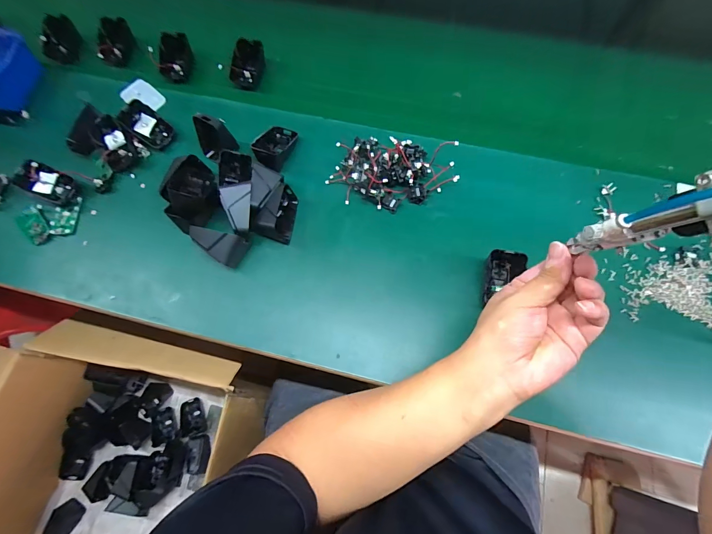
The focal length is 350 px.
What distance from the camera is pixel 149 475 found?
61.3cm

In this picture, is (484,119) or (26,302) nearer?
(484,119)

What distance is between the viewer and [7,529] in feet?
1.820

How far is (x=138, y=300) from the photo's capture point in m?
0.436

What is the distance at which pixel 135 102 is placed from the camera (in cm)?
48.4

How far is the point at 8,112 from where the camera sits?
50.3cm

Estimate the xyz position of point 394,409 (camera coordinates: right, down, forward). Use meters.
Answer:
(0.034, 0.128, 0.310)

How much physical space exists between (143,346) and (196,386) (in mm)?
240

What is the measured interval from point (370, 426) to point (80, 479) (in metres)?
0.671

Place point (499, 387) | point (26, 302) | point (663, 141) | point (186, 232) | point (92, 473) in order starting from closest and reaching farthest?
1. point (499, 387)
2. point (186, 232)
3. point (663, 141)
4. point (92, 473)
5. point (26, 302)

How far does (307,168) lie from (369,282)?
18.7cm

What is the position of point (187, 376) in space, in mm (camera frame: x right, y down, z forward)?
(-263, 170, 539)

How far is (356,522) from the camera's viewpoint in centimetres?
29.2

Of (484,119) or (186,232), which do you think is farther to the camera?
(484,119)

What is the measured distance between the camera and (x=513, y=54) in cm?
52.5

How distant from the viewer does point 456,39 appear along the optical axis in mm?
549

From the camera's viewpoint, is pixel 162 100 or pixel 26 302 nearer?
pixel 162 100

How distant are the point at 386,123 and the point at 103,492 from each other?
2.688 feet

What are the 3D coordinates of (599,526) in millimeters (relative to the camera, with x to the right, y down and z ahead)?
(628, 670, 892)

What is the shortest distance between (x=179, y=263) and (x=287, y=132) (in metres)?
0.235

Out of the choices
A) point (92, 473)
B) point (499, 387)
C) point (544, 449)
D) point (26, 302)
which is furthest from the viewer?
point (544, 449)

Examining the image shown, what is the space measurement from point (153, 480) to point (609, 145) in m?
0.910

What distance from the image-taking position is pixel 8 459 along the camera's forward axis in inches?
20.89
